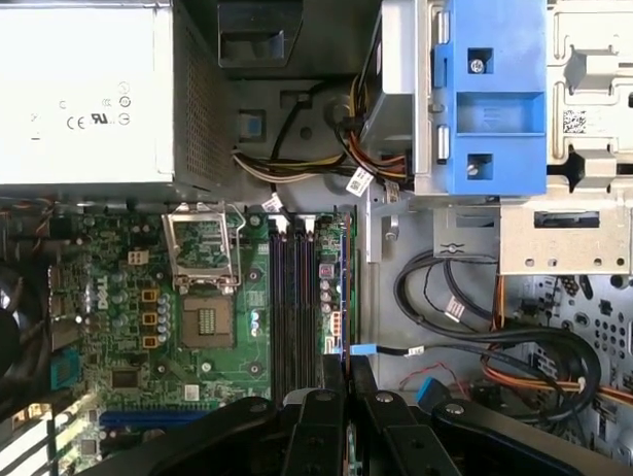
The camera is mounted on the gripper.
Comparing how far the surface at <121, 307> and the surface at <442, 120> are from the camera, the farther is the surface at <121, 307>.
The estimated distance from the surface at <442, 120> to the surface at <581, 113> is 6.1 cm.
The surface at <40, 8> appears at a camera distance of 17.7 cm.
